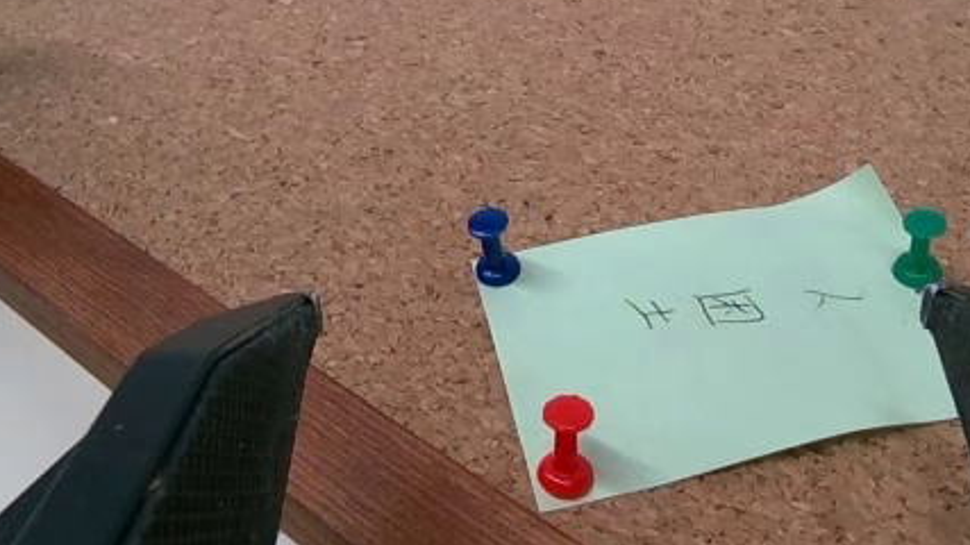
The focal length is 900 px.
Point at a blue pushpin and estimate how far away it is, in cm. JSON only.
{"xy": [491, 244], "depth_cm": 14.6}
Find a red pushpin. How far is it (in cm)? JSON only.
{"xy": [564, 448], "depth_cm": 11.8}
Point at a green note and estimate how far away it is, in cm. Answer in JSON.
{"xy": [725, 328], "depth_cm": 14.0}
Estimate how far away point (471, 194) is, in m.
0.168
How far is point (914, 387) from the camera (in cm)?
13.2
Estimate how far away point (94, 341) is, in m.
0.141
